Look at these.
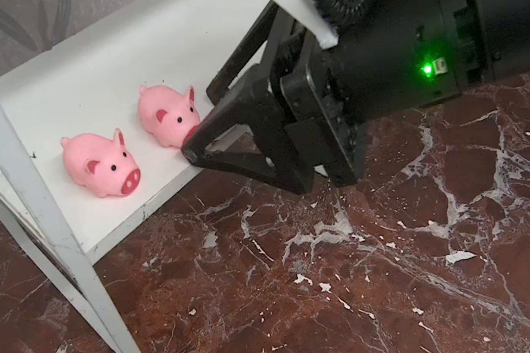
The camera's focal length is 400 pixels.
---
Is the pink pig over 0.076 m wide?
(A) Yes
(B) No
B
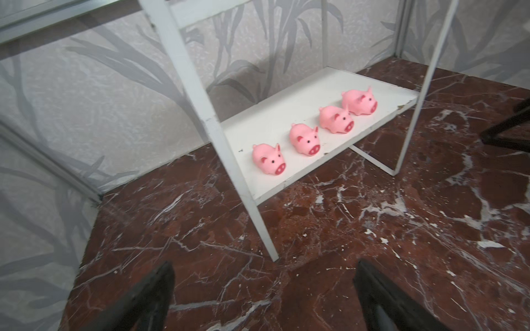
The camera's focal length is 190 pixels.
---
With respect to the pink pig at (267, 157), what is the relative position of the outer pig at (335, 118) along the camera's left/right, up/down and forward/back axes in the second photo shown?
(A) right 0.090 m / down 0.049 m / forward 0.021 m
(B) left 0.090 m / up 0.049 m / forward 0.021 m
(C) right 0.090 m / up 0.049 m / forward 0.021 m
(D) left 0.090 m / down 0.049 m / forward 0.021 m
C
